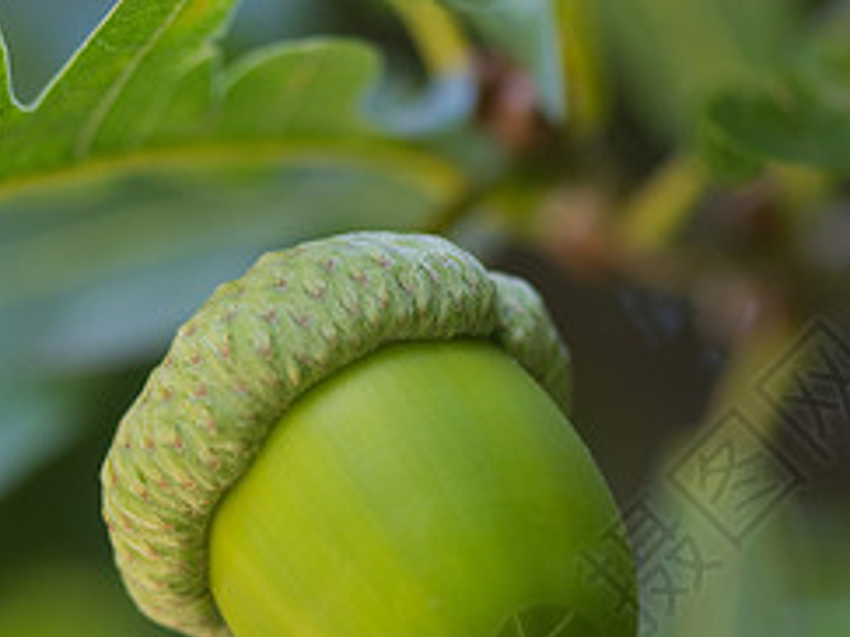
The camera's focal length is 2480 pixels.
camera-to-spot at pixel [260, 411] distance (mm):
104
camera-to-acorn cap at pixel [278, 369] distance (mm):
104
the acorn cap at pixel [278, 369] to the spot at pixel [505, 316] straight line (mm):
11
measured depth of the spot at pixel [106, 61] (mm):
112
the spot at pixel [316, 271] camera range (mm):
106
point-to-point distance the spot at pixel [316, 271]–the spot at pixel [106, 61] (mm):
16
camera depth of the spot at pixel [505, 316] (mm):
109
